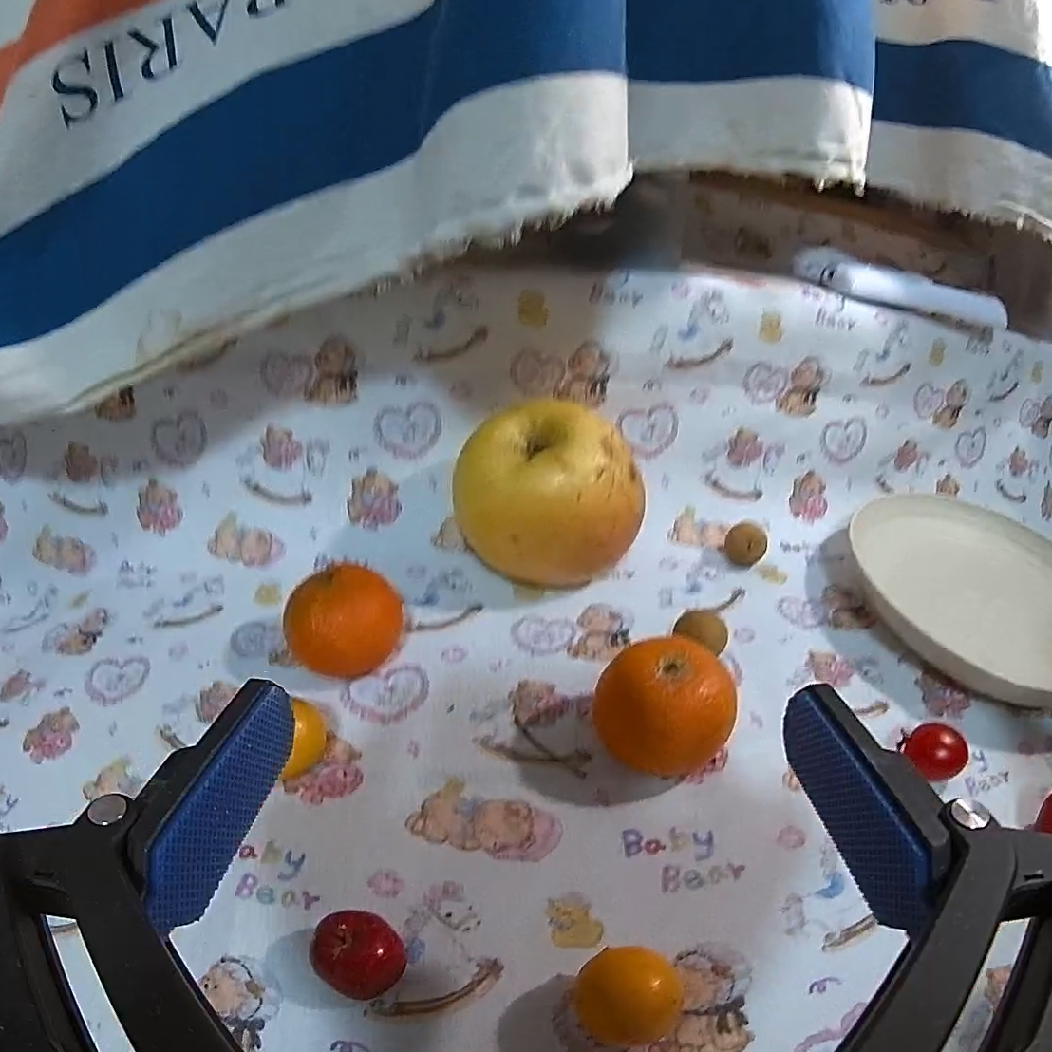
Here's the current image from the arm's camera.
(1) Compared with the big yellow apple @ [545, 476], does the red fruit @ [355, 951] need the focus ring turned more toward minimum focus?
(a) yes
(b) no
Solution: (a) yes
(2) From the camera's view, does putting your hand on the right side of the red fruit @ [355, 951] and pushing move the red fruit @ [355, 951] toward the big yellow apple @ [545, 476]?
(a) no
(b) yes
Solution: (a) no
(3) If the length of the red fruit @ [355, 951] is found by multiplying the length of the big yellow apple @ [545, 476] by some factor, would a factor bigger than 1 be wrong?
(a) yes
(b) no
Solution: (a) yes
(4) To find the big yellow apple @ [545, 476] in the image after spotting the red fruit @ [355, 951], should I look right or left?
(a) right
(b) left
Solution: (a) right
